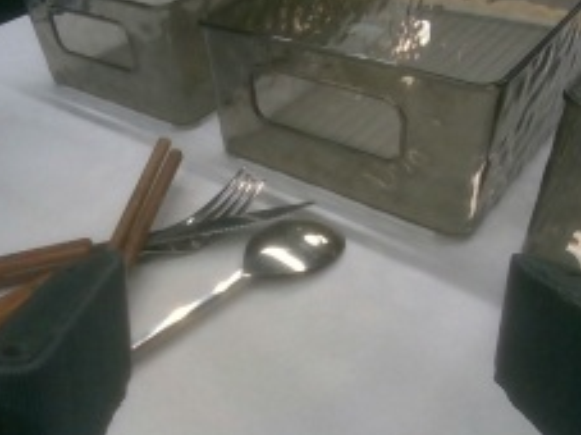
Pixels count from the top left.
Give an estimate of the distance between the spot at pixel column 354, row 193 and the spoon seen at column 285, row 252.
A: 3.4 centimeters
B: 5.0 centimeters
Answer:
B
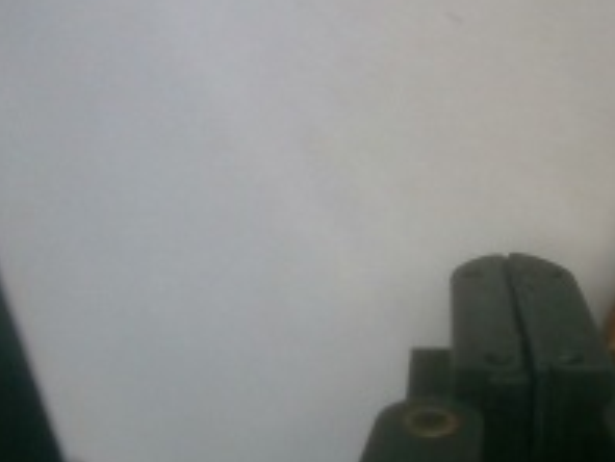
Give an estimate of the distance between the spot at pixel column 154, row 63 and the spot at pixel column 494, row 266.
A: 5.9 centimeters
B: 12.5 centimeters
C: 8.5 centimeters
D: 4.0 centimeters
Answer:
C
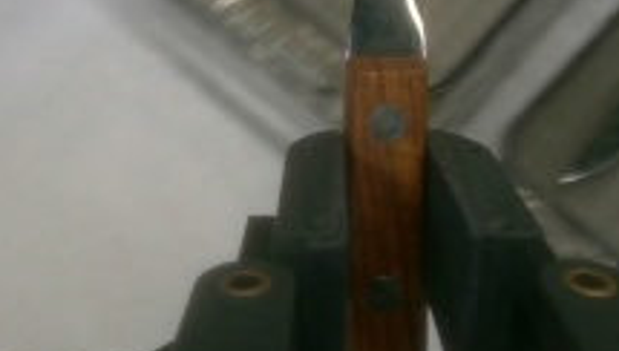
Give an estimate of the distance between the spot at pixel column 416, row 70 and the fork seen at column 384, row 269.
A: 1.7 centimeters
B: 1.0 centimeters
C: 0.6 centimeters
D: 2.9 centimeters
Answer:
D
